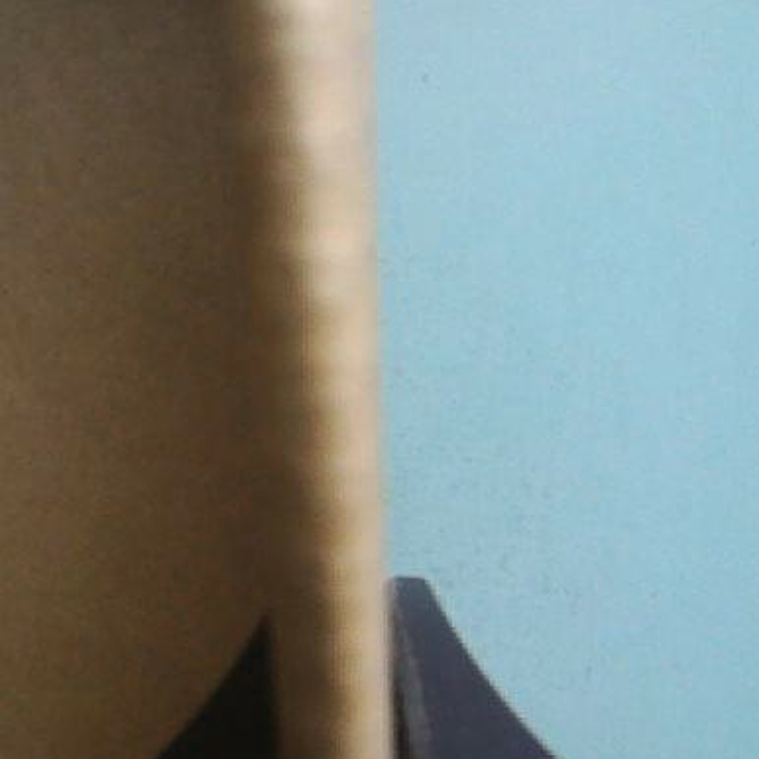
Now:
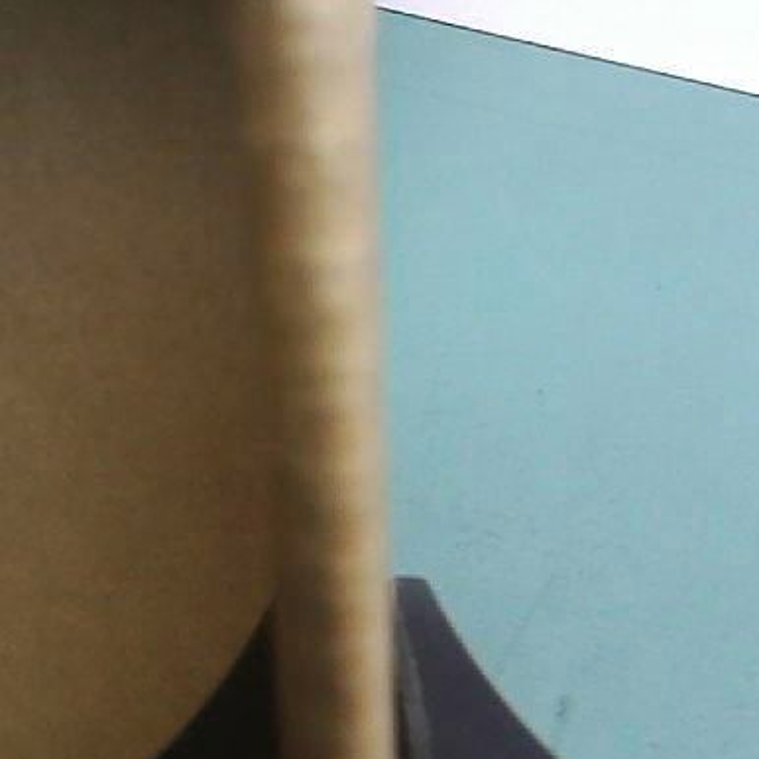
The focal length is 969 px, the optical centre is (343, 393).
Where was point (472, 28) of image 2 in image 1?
out of view
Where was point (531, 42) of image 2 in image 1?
out of view
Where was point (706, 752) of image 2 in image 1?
[491, 572]
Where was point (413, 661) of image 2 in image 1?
on the gripper
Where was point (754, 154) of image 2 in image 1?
out of view
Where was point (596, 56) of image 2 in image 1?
out of view
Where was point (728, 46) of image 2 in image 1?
out of view
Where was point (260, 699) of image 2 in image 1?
on the gripper
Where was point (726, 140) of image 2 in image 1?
out of view
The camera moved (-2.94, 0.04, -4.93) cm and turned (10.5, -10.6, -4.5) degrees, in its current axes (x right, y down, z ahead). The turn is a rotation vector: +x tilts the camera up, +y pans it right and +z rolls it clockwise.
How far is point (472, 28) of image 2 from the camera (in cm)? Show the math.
Same point in image 1: out of view, so can't triangulate
Depth by eye ≈ 56.6 cm
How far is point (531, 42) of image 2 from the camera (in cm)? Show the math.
Same point in image 1: out of view, so can't triangulate
Depth by eye ≈ 56.3 cm
